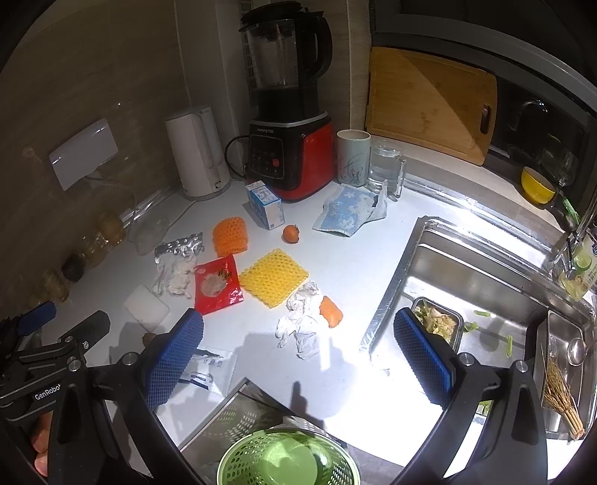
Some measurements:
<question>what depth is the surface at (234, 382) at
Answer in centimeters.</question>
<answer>about 27.0 cm</answer>
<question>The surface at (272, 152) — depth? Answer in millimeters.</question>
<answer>about 489 mm</answer>
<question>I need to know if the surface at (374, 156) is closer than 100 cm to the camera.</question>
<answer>yes</answer>
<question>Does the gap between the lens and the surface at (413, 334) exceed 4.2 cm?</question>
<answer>yes</answer>
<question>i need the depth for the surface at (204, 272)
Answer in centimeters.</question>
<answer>about 41.0 cm</answer>
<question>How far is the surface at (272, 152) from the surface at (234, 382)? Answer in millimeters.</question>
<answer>about 457 mm</answer>
